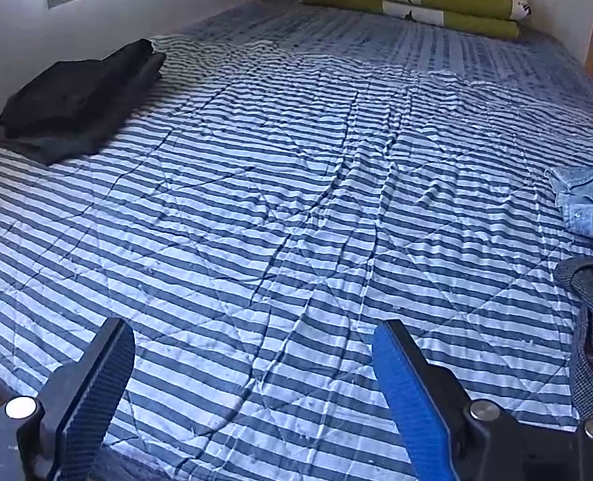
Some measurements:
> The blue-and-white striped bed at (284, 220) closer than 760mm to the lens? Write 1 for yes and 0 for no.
1
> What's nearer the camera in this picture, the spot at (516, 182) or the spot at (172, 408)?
The spot at (172, 408)
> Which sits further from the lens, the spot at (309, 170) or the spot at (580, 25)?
The spot at (580, 25)
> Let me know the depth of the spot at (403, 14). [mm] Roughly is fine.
Approx. 1371mm
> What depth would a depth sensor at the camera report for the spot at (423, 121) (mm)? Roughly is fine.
Approx. 694mm
